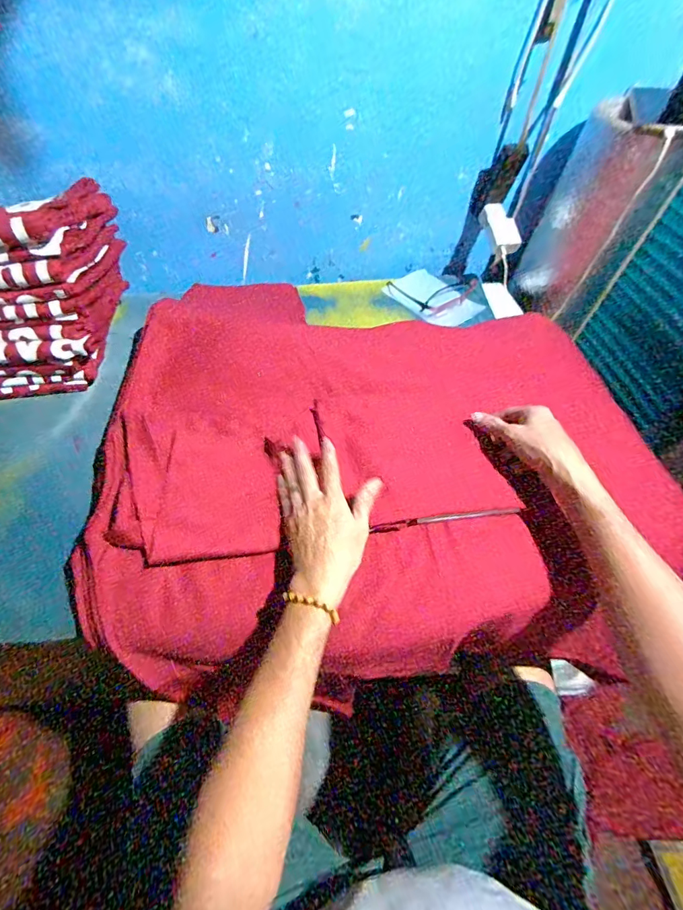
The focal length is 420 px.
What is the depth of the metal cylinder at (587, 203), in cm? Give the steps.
Endpoints: (665, 89), (519, 293)
Real size ~ 46.1 cm
Size in pixels = sqrt((665 - 519)**2 + (293 - 89)**2) = 251 px
Depth = focal length * real size / size in pixels = 420 * 46.1 / 251 = 77.1 cm
